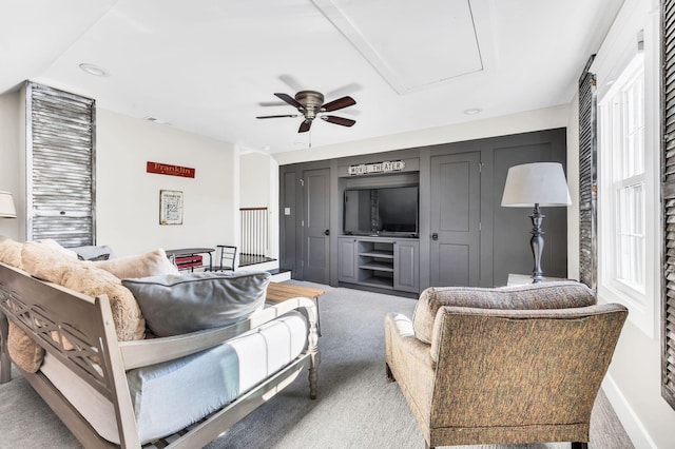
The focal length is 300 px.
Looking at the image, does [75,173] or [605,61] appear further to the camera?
[75,173]

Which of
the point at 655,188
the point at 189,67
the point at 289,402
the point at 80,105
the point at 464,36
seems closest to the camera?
the point at 655,188

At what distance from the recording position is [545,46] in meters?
2.33

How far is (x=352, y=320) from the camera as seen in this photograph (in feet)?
11.2

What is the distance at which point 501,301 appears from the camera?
3.85 ft

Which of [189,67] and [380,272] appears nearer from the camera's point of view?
[189,67]

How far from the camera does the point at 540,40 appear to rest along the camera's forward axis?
88.6 inches

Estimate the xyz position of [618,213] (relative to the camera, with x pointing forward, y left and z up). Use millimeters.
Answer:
(2068, -1950, 77)

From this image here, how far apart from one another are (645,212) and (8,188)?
17.0 feet

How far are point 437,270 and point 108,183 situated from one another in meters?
4.53

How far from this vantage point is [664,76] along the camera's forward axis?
1.26 meters

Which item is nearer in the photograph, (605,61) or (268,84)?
(605,61)

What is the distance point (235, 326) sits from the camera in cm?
135

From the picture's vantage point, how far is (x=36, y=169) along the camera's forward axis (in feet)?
10.0

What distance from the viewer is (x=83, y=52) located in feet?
7.95

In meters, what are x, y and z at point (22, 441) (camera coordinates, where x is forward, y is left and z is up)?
(1.52, 1.60, -1.10)

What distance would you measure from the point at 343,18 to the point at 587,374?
7.67 ft

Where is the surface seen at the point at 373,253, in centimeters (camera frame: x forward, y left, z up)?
(504, -61, -49)

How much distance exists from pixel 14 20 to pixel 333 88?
2.31m

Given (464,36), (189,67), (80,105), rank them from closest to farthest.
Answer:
(464,36), (189,67), (80,105)

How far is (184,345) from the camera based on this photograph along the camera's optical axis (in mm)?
1140

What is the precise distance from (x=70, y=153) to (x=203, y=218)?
185 cm

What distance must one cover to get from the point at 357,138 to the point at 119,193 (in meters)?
3.49
